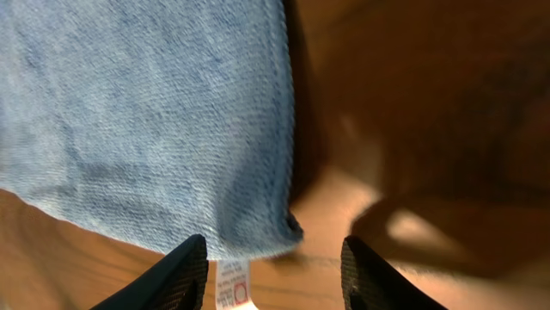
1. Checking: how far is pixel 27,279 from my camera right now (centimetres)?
42.7 centimetres.
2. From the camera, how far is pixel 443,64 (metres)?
0.064 metres.
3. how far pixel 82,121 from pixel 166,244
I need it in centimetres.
8.0 centimetres.
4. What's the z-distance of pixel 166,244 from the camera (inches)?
5.4 inches.
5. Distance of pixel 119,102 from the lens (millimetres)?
128 millimetres.
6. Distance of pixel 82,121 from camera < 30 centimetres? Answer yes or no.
Yes.
